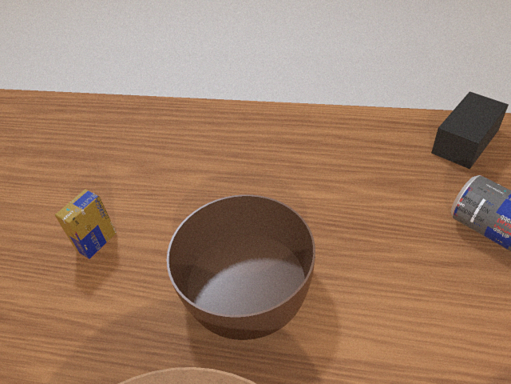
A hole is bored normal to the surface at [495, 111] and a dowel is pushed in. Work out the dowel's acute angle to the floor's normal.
1°
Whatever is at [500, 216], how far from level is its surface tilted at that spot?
47°
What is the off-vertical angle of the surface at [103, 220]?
0°
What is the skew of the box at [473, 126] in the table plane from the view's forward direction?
45°
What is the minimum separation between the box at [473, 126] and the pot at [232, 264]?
22.2 centimetres
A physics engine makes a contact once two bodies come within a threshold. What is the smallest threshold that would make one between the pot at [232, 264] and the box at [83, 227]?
9.7 centimetres
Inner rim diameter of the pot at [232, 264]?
13.4 centimetres
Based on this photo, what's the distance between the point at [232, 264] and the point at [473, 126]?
32.6 centimetres
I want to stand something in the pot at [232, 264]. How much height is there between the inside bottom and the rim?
5.5 centimetres
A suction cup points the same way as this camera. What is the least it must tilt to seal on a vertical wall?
47°
